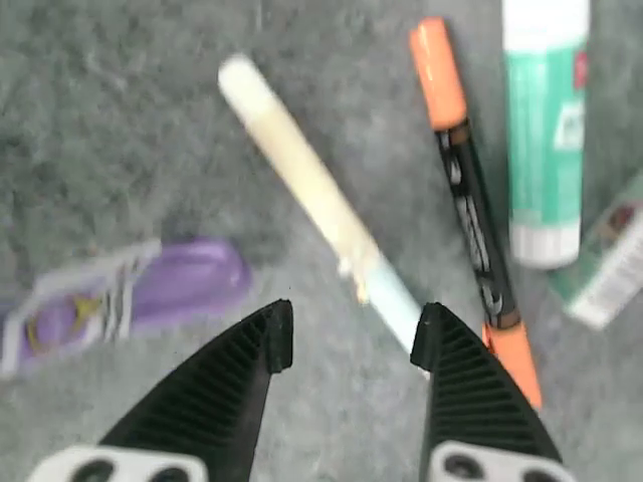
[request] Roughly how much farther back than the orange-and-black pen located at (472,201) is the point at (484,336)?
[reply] 29 millimeters
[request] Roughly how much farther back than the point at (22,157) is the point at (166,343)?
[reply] 30 millimeters
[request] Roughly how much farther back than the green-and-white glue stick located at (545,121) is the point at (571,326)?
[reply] 48 millimeters
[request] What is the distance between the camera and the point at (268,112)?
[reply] 130 millimeters
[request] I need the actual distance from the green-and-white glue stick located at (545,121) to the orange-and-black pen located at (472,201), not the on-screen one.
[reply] 30 millimeters
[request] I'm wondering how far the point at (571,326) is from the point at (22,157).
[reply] 196 millimeters
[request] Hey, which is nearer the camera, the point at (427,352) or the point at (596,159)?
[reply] The point at (427,352)
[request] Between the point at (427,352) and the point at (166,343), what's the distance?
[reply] 106 millimeters
